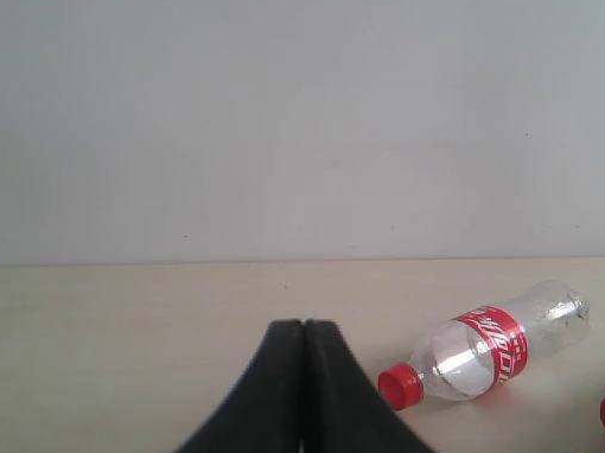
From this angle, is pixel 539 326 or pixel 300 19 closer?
pixel 539 326

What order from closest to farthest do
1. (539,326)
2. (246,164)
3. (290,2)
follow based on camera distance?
(539,326) → (290,2) → (246,164)

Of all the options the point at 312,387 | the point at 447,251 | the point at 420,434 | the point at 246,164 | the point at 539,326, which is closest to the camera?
the point at 312,387

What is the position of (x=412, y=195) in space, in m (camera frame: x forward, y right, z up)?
(0.680, 0.128, 0.037)

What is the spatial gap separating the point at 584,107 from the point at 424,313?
300mm

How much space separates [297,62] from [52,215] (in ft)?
1.02

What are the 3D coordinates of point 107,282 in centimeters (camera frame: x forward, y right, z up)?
(63.2, -21.0, -6.0)

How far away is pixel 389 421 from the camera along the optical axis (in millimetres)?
81

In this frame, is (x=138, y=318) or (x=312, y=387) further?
(x=138, y=318)

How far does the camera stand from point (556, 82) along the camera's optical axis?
641 mm

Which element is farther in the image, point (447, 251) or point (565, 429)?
point (447, 251)

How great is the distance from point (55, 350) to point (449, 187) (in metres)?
0.45

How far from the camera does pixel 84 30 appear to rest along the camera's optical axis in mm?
555

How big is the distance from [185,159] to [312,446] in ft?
1.83

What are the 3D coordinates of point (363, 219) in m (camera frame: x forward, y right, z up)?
(0.687, 0.072, 0.008)

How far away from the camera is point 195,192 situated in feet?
2.12

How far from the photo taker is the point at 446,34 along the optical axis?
601 millimetres

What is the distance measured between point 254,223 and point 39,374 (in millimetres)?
274

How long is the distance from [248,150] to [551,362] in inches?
14.25

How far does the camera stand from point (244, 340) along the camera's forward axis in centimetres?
54.2

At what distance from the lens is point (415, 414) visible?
0.46m

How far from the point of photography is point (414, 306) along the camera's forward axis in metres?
0.62

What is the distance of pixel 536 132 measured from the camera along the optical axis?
0.67 metres
